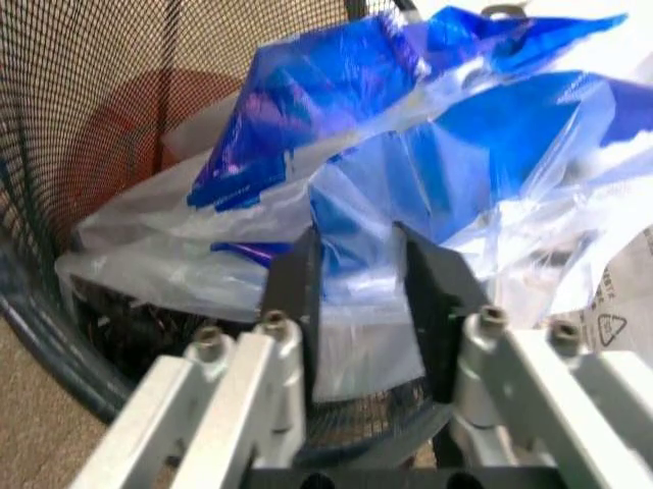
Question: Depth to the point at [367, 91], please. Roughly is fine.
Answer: around 15 cm

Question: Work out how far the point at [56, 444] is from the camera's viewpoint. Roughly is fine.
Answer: around 26 cm

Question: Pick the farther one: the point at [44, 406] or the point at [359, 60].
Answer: the point at [44, 406]

